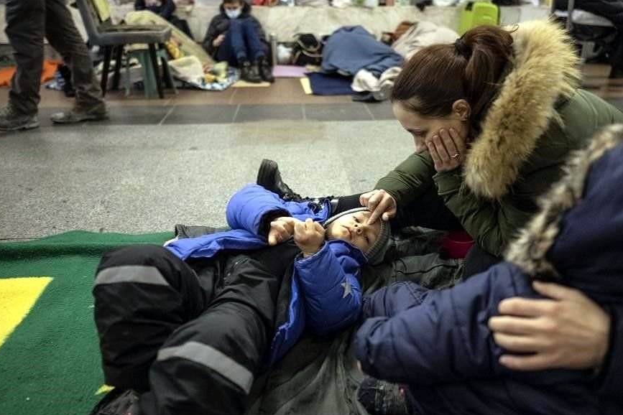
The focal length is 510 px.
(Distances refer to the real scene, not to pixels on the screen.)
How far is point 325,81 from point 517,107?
12.6 ft

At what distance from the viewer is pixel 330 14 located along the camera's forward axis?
5.72 metres

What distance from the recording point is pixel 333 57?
16.2ft

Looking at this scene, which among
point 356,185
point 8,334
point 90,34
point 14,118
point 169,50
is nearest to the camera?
point 8,334

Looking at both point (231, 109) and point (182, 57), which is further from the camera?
point (182, 57)

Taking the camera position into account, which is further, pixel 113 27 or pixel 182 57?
pixel 182 57

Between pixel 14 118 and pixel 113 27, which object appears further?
pixel 113 27

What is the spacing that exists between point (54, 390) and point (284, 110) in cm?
292

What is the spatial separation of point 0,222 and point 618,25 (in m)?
4.41

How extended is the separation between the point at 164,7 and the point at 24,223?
3.93 m

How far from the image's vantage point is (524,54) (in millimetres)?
1137

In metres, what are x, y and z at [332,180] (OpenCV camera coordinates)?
(0.10, -0.13, 2.52)

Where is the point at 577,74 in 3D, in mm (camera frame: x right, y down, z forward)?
(613, -307, 1164)

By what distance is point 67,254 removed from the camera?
179 centimetres

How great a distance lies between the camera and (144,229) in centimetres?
205

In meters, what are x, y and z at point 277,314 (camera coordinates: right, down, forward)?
(-0.08, 0.27, 1.28)

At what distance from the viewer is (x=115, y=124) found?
3495mm

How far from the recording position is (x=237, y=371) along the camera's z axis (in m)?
0.95

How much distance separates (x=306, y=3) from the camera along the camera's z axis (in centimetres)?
572

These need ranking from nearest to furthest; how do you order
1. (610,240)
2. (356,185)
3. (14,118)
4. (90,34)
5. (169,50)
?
(610,240)
(356,185)
(14,118)
(90,34)
(169,50)

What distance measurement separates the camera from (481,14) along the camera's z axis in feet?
17.8

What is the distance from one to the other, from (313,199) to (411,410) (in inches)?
36.5

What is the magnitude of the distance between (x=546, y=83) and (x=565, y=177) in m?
0.44
